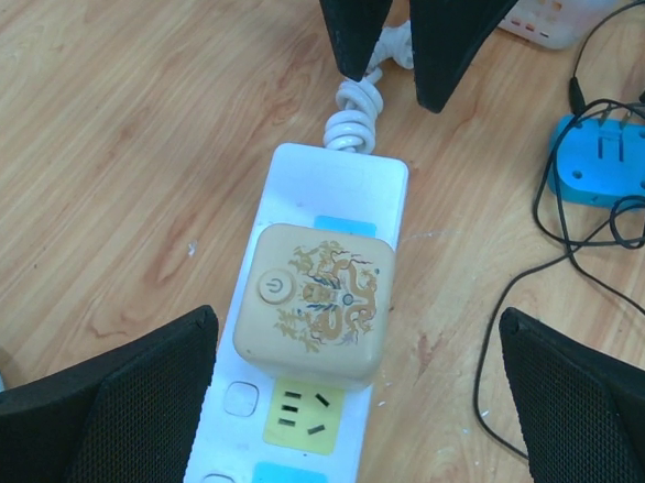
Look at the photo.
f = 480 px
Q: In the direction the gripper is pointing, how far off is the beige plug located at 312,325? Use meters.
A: 0.011 meters.
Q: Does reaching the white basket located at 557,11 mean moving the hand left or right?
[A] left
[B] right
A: [B]
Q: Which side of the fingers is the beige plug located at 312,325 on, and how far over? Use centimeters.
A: 1.6 centimeters to the left.
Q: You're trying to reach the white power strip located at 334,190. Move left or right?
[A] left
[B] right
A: [A]
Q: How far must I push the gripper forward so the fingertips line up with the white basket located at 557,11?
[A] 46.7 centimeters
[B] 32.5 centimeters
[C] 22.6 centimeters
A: [C]
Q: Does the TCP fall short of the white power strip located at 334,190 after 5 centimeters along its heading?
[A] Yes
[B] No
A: [A]
